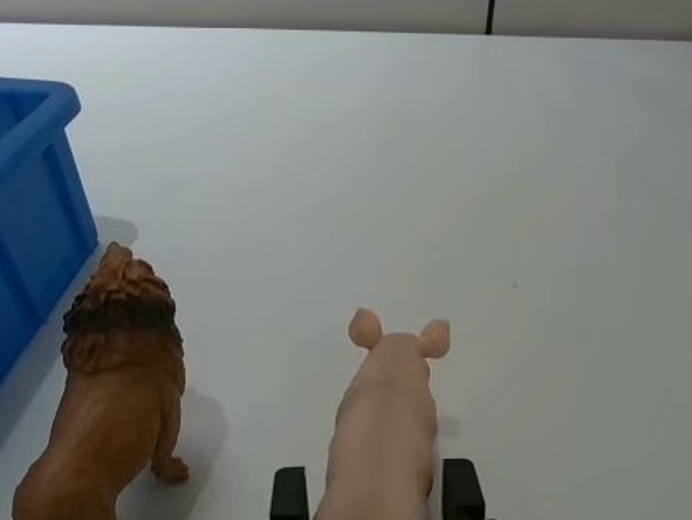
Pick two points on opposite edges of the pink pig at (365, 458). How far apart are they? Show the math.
True size: about 2.8 cm
Opposite edges: (328, 452), (434, 469)
Size in pixels = sqrt((434 - 328)^2 + (469 - 452)^2) = 107 px
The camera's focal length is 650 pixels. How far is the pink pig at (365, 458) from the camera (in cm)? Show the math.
Distance from the camera = focal length * true size / size in pixels = 650 * 2.8 / 107 = 17.0 cm
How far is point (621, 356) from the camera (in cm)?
25.2
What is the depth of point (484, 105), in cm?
40.4
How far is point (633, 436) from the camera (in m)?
0.225
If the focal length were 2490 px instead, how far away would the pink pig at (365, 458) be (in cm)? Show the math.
Distance from the camera = focal length * true size / size in pixels = 2490 * 2.8 / 107 = 65.2 cm
